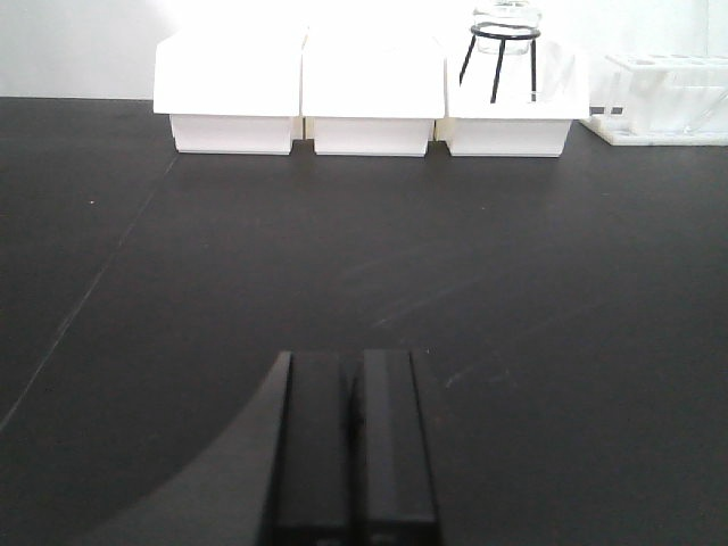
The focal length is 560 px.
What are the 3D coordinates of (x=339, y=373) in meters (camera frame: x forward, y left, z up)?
(0.104, 0.002, -0.023)

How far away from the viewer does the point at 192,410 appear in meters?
0.310

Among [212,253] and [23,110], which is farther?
[23,110]

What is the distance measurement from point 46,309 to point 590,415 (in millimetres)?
350

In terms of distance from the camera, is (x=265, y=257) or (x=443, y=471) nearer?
(x=443, y=471)

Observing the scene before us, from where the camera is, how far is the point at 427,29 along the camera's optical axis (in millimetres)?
775

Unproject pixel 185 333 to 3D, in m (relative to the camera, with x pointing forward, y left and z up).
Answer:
(0.365, 0.105, -0.056)

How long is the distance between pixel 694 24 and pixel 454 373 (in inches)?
28.69

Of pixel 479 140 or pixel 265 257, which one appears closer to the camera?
pixel 265 257

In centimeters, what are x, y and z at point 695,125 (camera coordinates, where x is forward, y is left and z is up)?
(71.3, -43.9, 15.5)

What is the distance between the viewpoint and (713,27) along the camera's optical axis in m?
0.791

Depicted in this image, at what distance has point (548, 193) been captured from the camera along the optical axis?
1.869 ft

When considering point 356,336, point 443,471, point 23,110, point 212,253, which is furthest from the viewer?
point 23,110

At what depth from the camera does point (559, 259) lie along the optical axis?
1.504ft

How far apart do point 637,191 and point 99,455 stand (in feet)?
1.768

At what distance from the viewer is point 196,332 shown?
0.367m

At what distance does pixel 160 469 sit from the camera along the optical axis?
27.6 cm

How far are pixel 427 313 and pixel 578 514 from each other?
0.160m

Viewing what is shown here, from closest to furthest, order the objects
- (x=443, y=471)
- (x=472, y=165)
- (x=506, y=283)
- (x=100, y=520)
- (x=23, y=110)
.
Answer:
1. (x=443, y=471)
2. (x=100, y=520)
3. (x=506, y=283)
4. (x=472, y=165)
5. (x=23, y=110)

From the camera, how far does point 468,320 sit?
38.5 cm

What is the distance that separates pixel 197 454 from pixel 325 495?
231mm

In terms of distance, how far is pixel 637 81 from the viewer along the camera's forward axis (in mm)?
694

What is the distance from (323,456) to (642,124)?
754 mm
